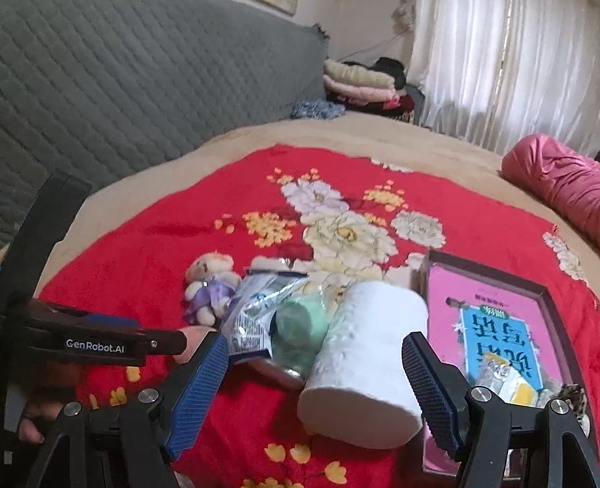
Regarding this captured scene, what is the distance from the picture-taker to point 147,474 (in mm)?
45

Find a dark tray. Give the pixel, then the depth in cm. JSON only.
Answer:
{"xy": [553, 315], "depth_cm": 29.2}

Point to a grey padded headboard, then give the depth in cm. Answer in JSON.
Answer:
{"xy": [111, 78], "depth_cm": 50.7}

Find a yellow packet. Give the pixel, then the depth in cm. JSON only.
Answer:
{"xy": [506, 384], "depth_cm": 18.9}

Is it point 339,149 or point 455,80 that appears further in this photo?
point 455,80

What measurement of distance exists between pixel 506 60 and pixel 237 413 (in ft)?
10.31

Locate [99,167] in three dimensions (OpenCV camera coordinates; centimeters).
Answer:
(-47.3, -18.4, 54.8)

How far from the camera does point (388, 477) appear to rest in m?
0.16

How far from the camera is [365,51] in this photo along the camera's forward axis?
232.9 cm

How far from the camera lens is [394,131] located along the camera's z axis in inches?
52.72

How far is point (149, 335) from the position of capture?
6.62 inches

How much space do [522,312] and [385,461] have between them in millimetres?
305

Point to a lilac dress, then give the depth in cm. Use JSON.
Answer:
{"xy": [212, 287], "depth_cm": 28.6}

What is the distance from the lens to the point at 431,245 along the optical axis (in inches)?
18.40

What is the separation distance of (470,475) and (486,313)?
348 millimetres

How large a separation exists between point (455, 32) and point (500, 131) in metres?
1.05

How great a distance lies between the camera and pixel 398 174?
700 mm

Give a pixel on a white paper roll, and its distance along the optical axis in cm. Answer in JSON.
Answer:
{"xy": [370, 360], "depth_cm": 18.0}

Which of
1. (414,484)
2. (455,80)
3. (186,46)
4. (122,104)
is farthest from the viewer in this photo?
(455,80)

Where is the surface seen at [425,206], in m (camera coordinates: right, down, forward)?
(0.269, -0.084, 0.583)

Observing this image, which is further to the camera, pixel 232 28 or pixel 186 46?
pixel 232 28

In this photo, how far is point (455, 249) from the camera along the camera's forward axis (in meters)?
0.47
